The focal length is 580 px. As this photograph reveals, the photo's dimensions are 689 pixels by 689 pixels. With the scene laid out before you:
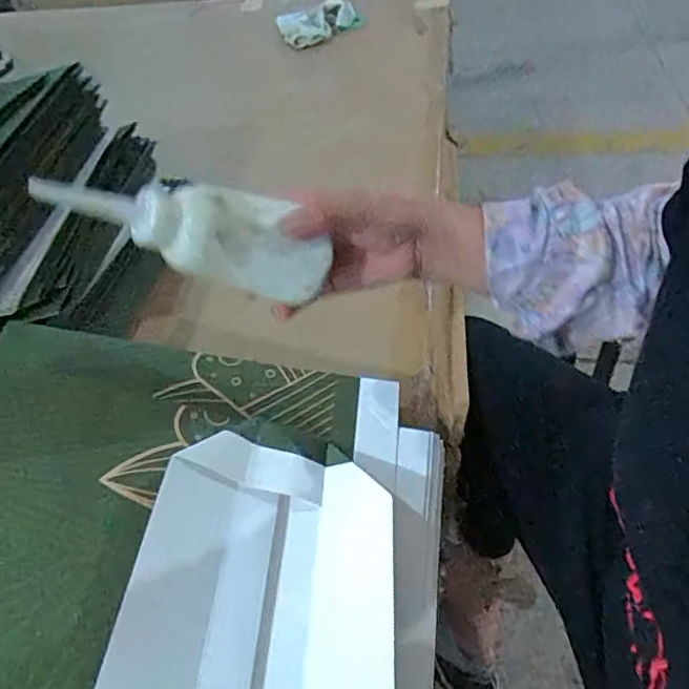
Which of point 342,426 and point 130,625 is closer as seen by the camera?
point 130,625

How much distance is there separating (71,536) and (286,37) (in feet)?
3.595

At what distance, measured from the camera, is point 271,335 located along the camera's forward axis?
0.573 m

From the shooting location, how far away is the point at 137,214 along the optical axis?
307 millimetres

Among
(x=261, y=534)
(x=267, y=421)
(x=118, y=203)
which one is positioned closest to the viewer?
(x=118, y=203)

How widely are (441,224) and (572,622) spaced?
12.16 inches

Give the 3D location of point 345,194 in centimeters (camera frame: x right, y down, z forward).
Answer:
(0.0, -9.6, 37.4)

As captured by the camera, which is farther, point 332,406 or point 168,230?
point 332,406

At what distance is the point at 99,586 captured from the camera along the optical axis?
34.0 centimetres

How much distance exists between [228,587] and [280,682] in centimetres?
6.2

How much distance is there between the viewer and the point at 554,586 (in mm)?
457

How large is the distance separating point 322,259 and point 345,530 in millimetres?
184

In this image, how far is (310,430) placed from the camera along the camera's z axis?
45.4 centimetres

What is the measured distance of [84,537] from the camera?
0.354 m

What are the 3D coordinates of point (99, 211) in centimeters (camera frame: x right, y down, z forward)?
(-12.6, -6.8, 30.0)

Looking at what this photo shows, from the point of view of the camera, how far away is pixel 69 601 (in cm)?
33.4

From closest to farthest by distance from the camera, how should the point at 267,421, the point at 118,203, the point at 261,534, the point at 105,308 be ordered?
the point at 118,203 → the point at 261,534 → the point at 267,421 → the point at 105,308

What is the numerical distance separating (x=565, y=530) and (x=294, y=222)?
1.075ft

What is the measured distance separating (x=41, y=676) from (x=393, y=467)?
250 millimetres

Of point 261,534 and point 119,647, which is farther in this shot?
point 261,534

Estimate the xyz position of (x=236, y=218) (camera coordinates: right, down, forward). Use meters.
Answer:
(-0.060, -0.070, 0.325)

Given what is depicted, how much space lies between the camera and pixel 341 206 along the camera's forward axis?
359mm

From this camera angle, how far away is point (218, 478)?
0.383 m
